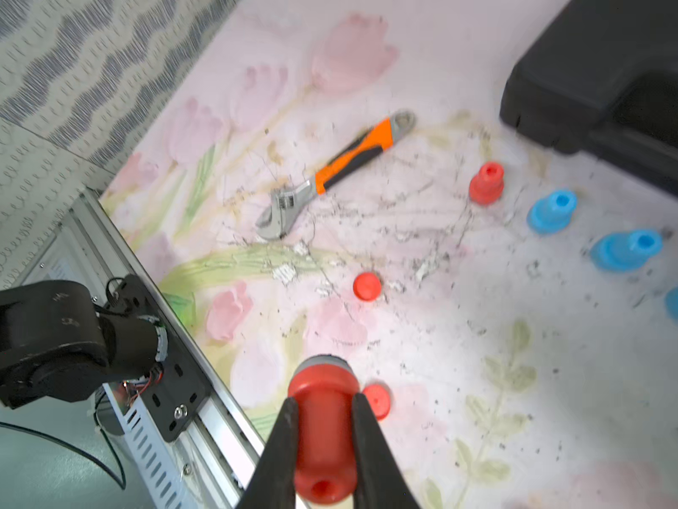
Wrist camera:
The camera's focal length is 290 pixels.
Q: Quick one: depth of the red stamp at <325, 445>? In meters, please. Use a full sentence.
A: The distance between the lens and the red stamp at <325, 445> is 0.072 m.
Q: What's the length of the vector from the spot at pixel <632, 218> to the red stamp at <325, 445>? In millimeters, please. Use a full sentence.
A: The distance separating the spot at pixel <632, 218> and the red stamp at <325, 445> is roughly 287 mm.
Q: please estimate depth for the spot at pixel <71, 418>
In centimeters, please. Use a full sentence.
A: The z-distance from the camera to the spot at pixel <71, 418> is 34.0 cm.
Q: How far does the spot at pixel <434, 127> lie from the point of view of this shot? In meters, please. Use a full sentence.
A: Relative to the camera, the spot at pixel <434, 127> sits at a depth of 0.296 m.
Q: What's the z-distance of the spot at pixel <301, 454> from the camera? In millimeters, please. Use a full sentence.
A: The distance from the camera to the spot at pixel <301, 454> is 71 mm.
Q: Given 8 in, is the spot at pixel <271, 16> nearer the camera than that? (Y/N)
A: N
